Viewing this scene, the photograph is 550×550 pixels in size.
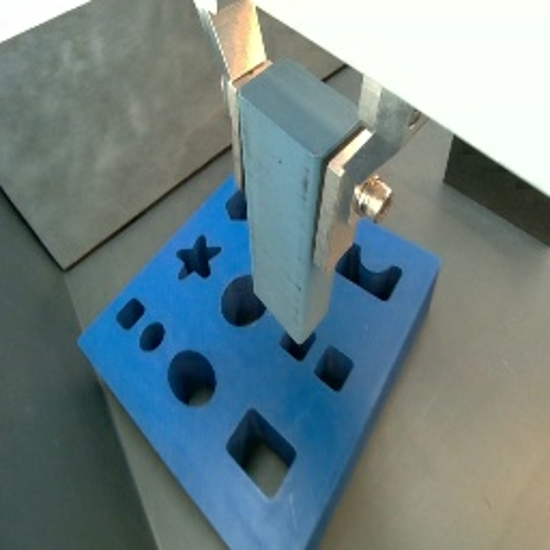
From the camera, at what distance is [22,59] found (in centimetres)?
39.9

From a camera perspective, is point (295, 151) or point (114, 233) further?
point (114, 233)

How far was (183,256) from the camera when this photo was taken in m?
0.340

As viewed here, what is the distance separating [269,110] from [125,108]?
0.400 metres

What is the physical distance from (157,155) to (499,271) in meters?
0.419

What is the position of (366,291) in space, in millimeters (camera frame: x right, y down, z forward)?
(81, 8, 278)

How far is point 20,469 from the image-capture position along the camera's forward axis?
19.8 cm

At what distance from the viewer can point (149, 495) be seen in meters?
0.270

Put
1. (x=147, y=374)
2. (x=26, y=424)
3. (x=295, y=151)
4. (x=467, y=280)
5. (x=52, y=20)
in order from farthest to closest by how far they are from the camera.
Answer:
(x=52, y=20)
(x=467, y=280)
(x=147, y=374)
(x=26, y=424)
(x=295, y=151)

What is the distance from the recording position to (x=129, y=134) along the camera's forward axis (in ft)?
1.463

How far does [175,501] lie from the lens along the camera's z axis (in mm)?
265

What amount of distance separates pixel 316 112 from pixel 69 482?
0.235 m

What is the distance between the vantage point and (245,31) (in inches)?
4.87

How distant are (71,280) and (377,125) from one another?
414 mm

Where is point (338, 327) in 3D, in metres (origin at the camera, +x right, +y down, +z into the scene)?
(0.055, 0.030, 0.265)

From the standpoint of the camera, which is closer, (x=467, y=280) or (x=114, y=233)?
(x=467, y=280)

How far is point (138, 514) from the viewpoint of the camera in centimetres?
25.7

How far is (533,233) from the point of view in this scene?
1.121 ft

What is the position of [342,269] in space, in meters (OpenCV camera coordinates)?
(0.069, -0.006, 0.316)

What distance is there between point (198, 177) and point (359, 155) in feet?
1.326

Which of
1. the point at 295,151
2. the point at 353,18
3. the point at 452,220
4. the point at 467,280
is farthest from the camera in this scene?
the point at 452,220

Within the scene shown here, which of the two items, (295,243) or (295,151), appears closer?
(295,151)

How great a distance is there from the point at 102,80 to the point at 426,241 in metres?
0.426
